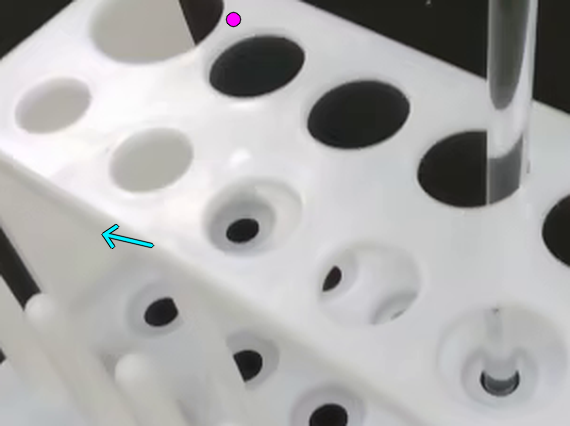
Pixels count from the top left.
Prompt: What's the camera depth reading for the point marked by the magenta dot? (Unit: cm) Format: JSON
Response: {"result_cm": 26.1}

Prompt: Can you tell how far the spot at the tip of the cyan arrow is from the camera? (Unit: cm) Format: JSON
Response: {"result_cm": 23.7}

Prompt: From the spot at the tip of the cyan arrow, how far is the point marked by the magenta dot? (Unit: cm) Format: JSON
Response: {"result_cm": 5.9}

